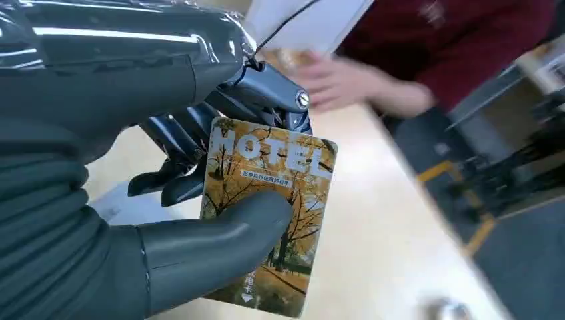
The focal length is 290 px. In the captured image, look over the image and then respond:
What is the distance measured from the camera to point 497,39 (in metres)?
0.494

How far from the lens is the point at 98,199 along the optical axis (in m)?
0.199

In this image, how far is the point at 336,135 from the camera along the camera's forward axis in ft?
1.344

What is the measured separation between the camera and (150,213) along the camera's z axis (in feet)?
0.687

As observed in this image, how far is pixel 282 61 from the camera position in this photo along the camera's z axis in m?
0.431

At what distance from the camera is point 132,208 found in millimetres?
204
